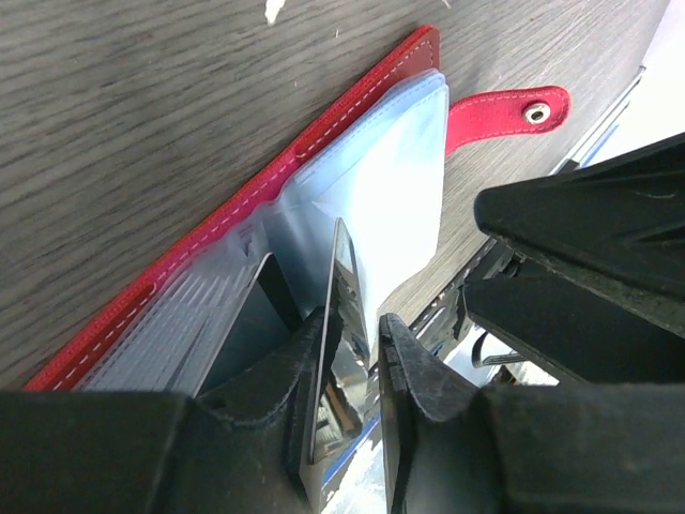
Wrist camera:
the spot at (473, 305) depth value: 14.7 centimetres
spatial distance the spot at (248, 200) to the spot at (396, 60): 5.6 centimetres
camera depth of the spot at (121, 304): 9.4 centimetres
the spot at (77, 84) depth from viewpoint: 6.8 centimetres
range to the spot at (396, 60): 12.4 centimetres
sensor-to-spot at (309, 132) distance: 11.2 centimetres
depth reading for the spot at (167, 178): 8.8 centimetres
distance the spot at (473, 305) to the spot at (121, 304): 10.1 centimetres
